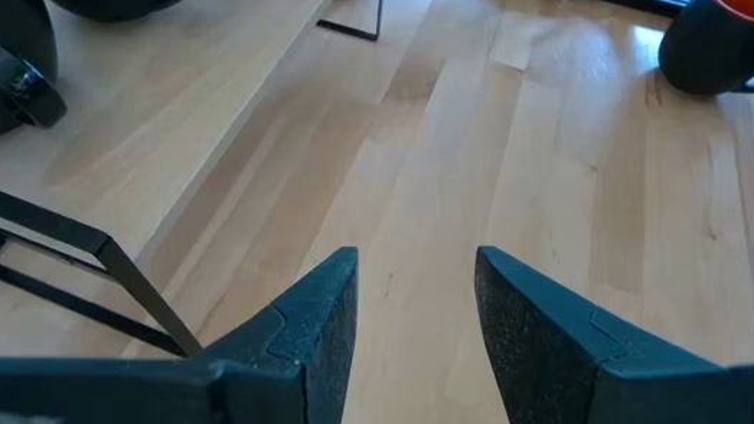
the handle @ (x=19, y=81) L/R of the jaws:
left
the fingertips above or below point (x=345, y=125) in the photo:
below
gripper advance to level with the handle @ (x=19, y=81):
5.1 inches
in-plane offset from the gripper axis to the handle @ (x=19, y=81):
left by 7.2 inches, up by 1.0 inches
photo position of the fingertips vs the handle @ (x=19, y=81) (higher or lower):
lower
